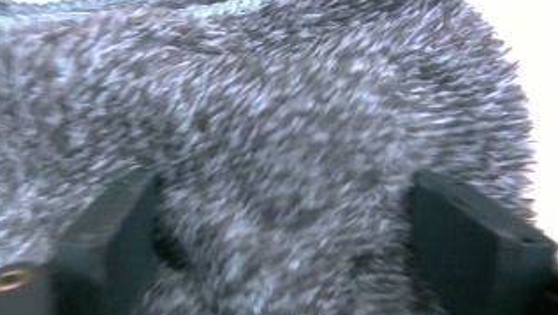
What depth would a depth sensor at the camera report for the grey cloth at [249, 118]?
About 9.7 centimeters from the camera.
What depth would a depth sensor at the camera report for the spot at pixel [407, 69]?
About 11.0 centimeters from the camera.
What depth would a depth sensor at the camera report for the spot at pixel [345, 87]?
About 10.2 centimeters from the camera.
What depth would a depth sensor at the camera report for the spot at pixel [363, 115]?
About 10.0 centimeters from the camera.
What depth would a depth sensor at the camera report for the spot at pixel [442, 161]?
About 10.1 centimeters from the camera.
